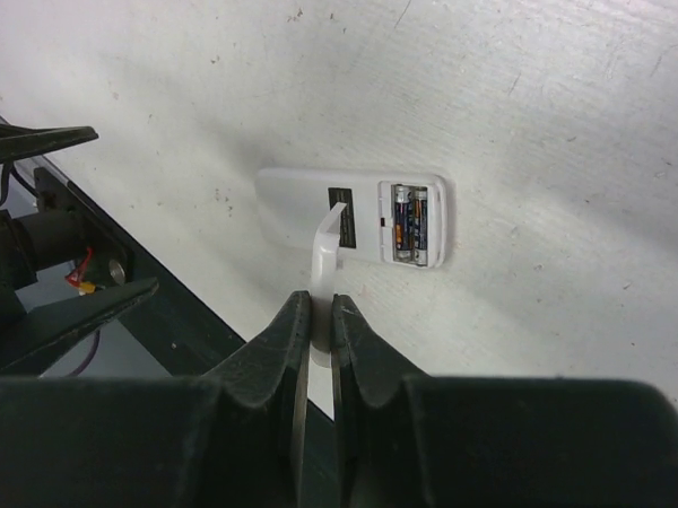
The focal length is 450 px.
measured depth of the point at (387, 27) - 231 millimetres.
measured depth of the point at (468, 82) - 216 millimetres.
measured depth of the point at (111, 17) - 363 millimetres.
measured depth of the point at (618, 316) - 210 millimetres.
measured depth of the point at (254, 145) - 313 millimetres.
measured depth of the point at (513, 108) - 208 millimetres.
